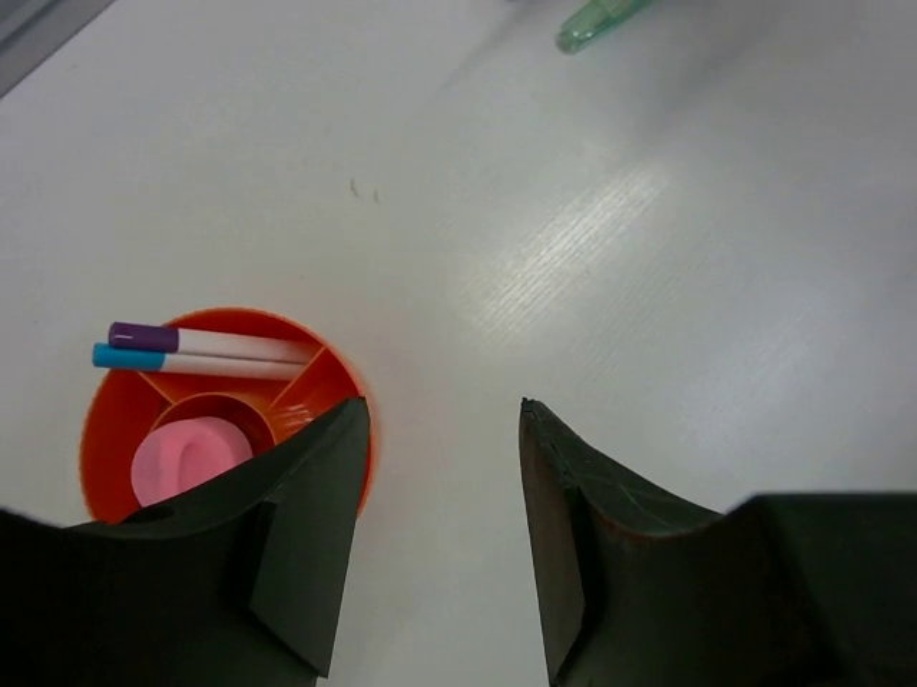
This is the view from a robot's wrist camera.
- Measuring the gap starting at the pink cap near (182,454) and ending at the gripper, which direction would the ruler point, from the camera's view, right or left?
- Right.
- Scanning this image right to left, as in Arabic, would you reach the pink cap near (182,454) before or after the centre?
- After.
